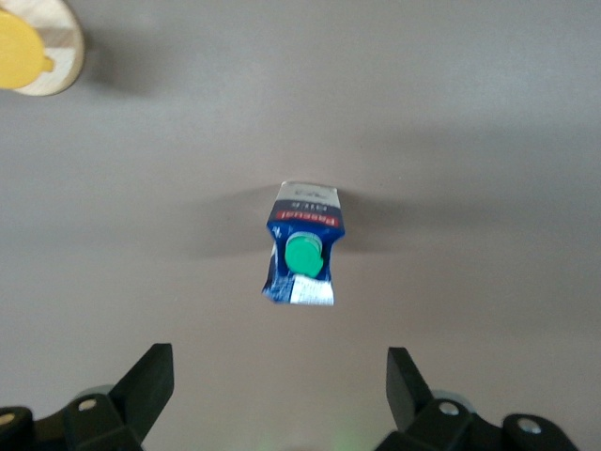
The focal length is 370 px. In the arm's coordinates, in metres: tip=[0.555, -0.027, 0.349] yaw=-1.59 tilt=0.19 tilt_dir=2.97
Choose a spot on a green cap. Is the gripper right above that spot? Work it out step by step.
Green cap: pixel (302, 255)
Where the gripper would land: (296, 253)
Offset right in the picture ~ 0.006 m
Offset up in the picture ~ -0.002 m
Picture right, in the arm's axes = (cos(yaw), sin(yaw)) = (cos(-1.59), sin(-1.59)) = (-0.019, -1.000)
Picture up, in the arm's axes = (-sin(yaw), cos(yaw)) = (1.000, -0.019)
Move = offset right * picture right + offset up * picture up = 0.006 * (-0.019, -1.000) + (-0.002) * (1.000, -0.019) = (-0.002, -0.006) m
Target = tip + move = (0.555, -0.027) + (-0.002, -0.006) = (0.553, -0.033) m
Length of the move = sqrt((-0.002)**2 + (-0.006)**2) = 0.006 m
Lined up (within 0.02 m)? 0.006 < 0.02, so yes
